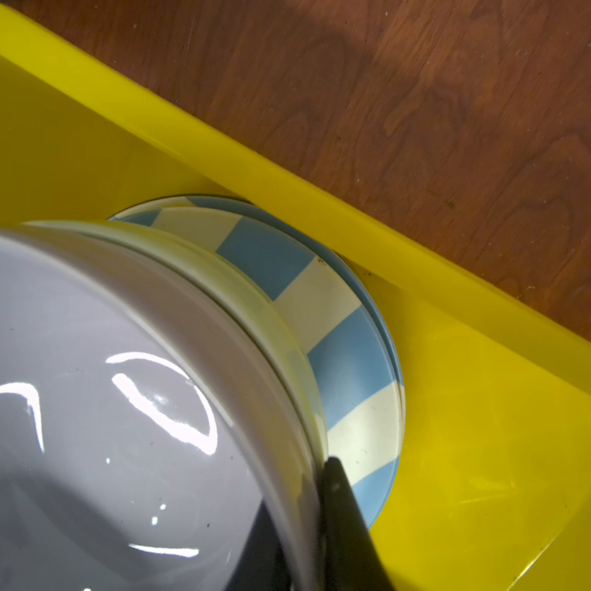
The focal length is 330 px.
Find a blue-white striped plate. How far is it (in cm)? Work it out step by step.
Position in the image: (357, 372)
Endpoints: (188, 200), (399, 453)
Apparent size = √((399 - 188)² + (453 - 200)²) = 329 px
Actual size ≈ 15.0 cm
Depth = focal length · actual size / apparent size = 330 · 15.0 / 329 = 15.0 cm
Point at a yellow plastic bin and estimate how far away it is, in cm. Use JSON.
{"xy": [574, 478], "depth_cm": 20.5}
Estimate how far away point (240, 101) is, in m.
0.184
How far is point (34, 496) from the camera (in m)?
0.114
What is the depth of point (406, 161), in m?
0.182
